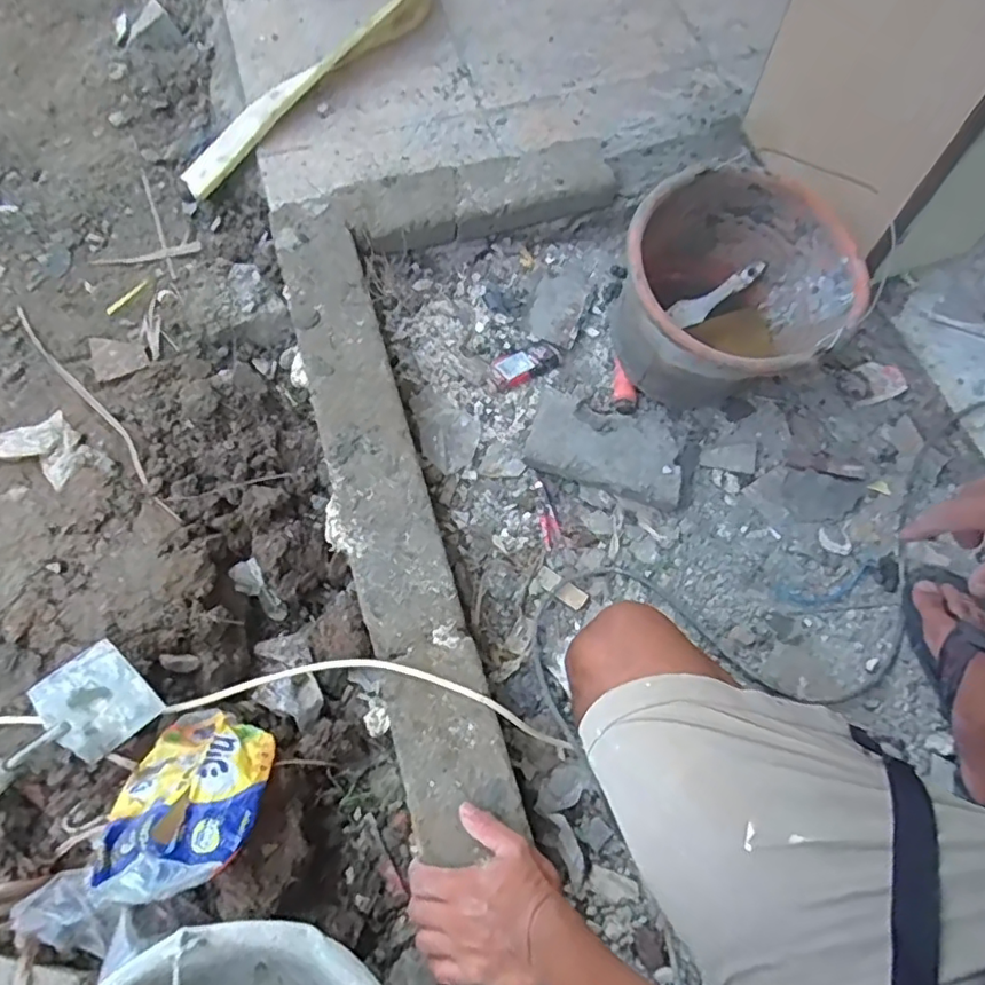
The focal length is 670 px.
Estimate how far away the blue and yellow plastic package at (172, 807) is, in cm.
63.8
